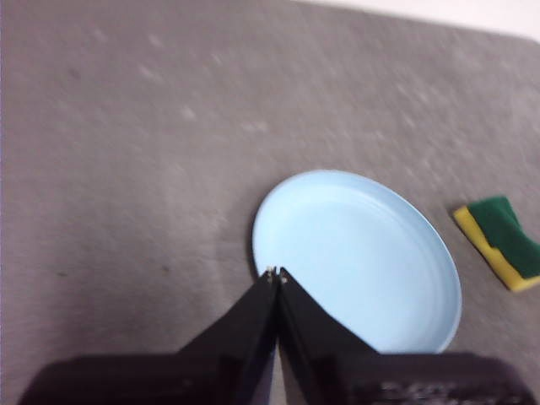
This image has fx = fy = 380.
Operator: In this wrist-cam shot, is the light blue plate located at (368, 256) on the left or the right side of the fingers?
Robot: That's right.
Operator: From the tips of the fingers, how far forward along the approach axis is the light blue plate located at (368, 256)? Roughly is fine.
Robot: Something like 9 inches.
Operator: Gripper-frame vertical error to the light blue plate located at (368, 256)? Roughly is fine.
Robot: Move the gripper 5 inches down.
